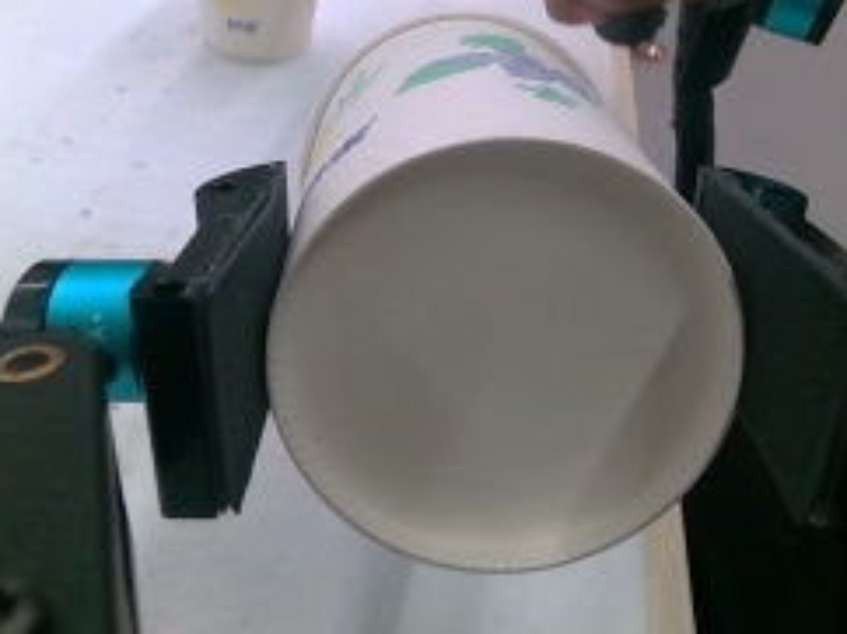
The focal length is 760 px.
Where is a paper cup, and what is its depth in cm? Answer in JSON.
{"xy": [509, 324], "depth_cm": 8.3}
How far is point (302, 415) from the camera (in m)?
0.085
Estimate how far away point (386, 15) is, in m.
0.421
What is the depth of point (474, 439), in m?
0.086
